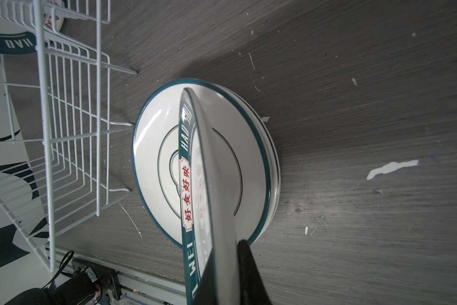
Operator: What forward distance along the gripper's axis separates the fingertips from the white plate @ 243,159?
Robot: Approx. 0.072m.
